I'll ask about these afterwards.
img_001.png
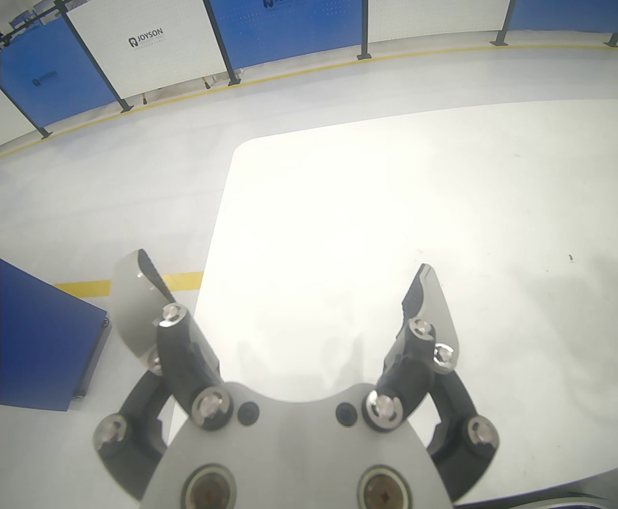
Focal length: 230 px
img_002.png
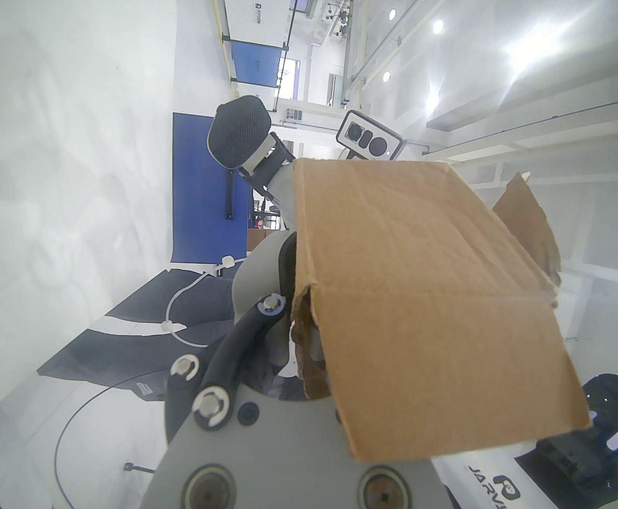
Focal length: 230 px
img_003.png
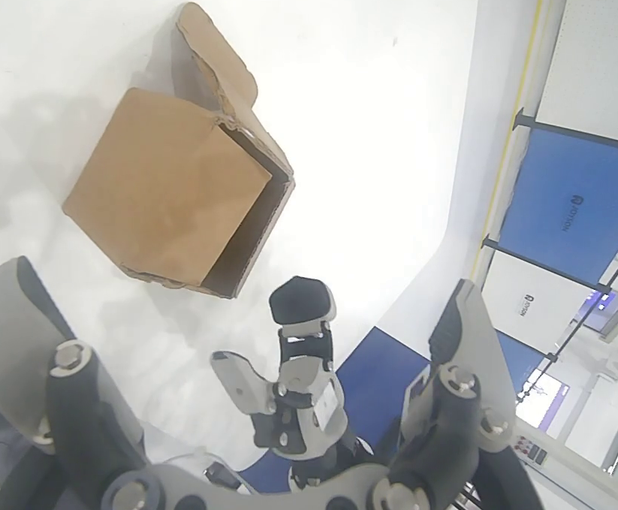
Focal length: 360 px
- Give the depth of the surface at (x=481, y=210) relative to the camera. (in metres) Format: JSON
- {"value_m": 3.57}
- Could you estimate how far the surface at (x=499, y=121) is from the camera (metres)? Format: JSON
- {"value_m": 2.87}
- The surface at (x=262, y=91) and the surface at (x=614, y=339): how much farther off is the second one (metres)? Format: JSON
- {"value_m": 5.28}
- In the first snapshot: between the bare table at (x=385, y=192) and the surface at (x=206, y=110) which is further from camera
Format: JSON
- {"value": "surface at (x=206, y=110)"}
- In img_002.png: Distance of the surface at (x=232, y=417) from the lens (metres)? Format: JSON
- {"value_m": 0.06}
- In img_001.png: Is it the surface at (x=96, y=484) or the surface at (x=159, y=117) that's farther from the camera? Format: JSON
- {"value": "surface at (x=159, y=117)"}
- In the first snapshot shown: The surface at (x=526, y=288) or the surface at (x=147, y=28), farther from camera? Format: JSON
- {"value": "surface at (x=147, y=28)"}
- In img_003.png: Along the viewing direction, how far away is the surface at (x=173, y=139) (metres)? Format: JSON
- {"value_m": 0.17}
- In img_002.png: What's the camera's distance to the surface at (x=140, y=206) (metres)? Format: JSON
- {"value_m": 0.40}
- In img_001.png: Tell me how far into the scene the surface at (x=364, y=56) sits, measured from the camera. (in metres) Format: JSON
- {"value_m": 2.47}
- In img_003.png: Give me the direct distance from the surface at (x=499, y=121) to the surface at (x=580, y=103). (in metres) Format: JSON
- {"value_m": 0.53}
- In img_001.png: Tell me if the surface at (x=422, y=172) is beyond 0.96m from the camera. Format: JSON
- {"value": false}
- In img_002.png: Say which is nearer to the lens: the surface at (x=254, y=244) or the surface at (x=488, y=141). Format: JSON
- {"value": "surface at (x=254, y=244)"}
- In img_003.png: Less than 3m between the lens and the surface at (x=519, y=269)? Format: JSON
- {"value": false}
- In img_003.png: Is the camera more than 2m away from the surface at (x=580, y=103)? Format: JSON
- {"value": true}
